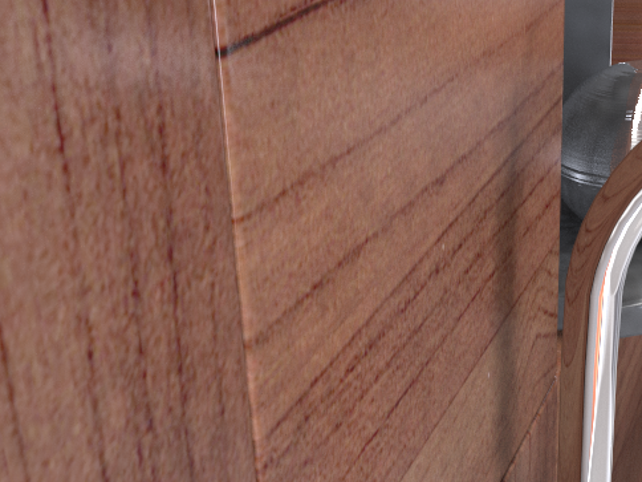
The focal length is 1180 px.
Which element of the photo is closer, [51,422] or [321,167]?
[51,422]

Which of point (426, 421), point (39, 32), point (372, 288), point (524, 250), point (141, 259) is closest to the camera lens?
point (39, 32)

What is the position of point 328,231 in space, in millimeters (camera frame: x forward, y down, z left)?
(313, -2, -2)

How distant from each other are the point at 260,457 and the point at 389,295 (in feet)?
0.29

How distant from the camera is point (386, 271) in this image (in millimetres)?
357

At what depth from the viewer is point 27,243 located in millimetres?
195

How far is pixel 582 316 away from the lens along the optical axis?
1.31ft

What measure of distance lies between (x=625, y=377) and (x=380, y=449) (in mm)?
485

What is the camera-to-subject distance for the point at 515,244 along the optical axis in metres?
0.50

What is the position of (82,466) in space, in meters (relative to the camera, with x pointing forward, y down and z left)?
(0.22, 0.04, 0.04)

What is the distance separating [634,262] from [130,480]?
49cm

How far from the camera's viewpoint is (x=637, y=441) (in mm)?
906

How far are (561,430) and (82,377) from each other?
0.25m

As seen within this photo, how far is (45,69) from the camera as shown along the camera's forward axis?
19cm

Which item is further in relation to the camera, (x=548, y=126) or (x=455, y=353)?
(x=548, y=126)

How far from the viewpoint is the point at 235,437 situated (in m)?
0.28

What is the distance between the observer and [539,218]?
1.75 ft

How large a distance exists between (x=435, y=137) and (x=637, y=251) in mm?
336

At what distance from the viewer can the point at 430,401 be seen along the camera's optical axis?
1.35 feet

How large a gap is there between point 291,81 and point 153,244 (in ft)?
0.22

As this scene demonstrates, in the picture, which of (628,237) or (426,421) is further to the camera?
(426,421)

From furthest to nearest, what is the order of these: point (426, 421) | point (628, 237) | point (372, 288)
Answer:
1. point (426, 421)
2. point (628, 237)
3. point (372, 288)

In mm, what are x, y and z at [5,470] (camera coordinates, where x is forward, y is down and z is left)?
(196, 39, 53)
